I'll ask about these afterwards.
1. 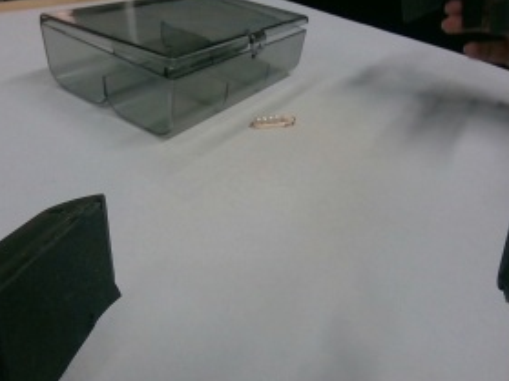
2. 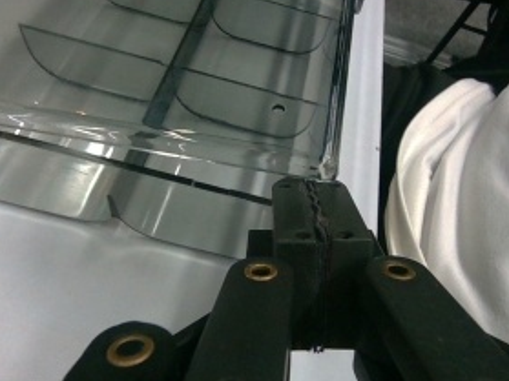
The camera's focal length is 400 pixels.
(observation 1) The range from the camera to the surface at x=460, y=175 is 287 mm.
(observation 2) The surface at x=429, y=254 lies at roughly 210 mm from the camera.
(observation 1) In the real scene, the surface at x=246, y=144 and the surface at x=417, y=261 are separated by 134 mm, point to point.
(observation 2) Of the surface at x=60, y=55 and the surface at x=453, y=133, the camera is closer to the surface at x=60, y=55.
